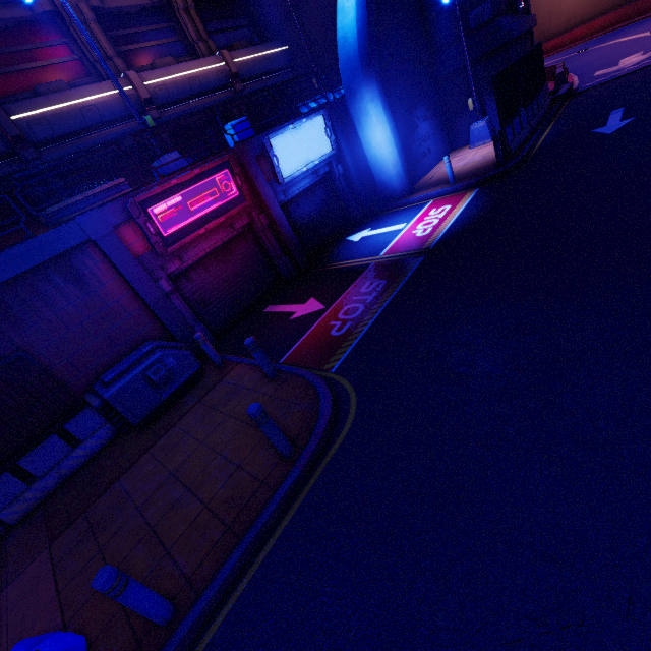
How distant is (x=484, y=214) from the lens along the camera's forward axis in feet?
31.7

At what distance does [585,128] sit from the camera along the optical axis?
1184 centimetres

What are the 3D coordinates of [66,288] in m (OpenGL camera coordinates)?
(-6.31, 0.90, -7.93)

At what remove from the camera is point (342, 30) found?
41.8 feet

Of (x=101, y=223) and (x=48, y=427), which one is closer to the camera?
(x=48, y=427)

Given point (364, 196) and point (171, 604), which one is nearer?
point (171, 604)

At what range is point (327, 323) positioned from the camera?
8.45 meters

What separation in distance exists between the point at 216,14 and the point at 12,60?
394 inches

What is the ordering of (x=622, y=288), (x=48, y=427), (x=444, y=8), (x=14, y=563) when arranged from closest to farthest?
(x=622, y=288), (x=14, y=563), (x=48, y=427), (x=444, y=8)

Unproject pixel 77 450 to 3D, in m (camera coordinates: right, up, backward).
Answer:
(-5.84, -2.94, -7.68)

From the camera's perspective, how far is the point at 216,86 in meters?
15.9

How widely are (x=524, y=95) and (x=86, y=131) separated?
17.4 meters

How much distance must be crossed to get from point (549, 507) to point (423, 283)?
18.0ft

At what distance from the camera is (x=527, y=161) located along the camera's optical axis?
11773 millimetres

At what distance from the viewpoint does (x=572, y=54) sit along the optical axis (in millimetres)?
30250

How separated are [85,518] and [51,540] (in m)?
0.68

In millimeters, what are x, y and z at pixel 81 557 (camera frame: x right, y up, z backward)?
(-3926, -3746, -5246)

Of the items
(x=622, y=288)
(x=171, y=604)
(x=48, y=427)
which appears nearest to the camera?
(x=171, y=604)

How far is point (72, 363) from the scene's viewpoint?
805 cm

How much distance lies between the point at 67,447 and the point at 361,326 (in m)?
7.40

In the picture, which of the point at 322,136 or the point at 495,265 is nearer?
the point at 495,265

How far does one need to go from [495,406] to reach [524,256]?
13.5ft

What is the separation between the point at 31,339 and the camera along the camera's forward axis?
750 cm
